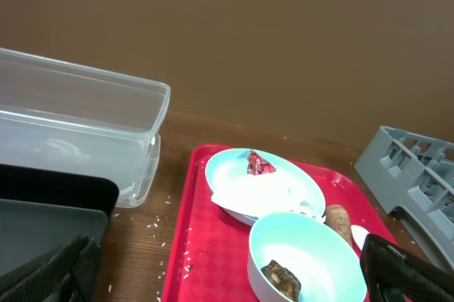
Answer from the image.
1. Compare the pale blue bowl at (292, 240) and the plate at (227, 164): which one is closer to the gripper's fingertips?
pale blue bowl
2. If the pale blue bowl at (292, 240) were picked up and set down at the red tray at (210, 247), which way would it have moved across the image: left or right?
left
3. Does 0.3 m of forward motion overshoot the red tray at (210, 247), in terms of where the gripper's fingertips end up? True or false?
True.
